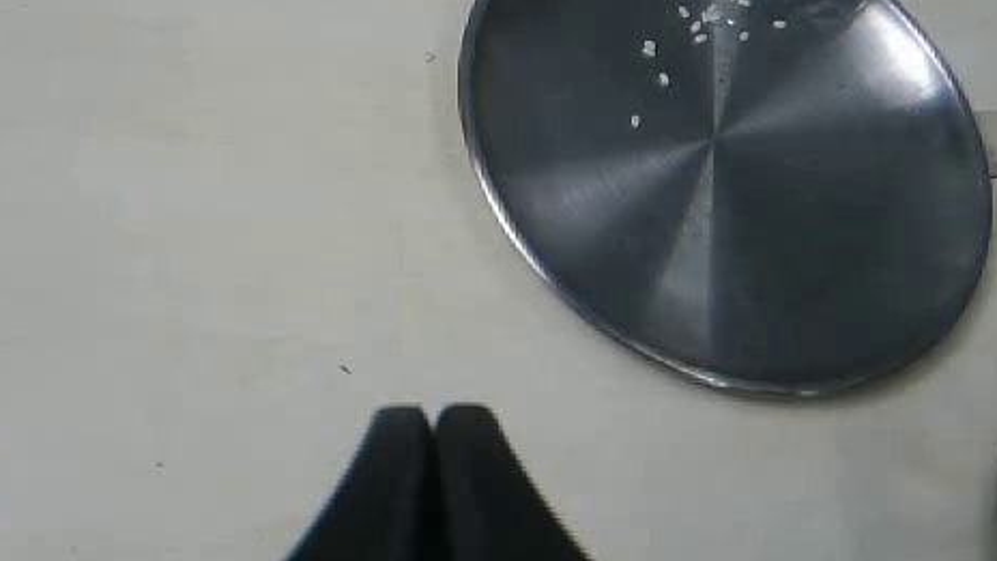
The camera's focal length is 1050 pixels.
Q1. Figure out whether the flat steel plate at x=725, y=149 lies left or right of the hand.
A1. Right.

Q2. How far ahead of the fingertips is the flat steel plate at x=725, y=149, measured along the gripper's pointing direction? (Unit: millimetres)
A2. 267 mm.

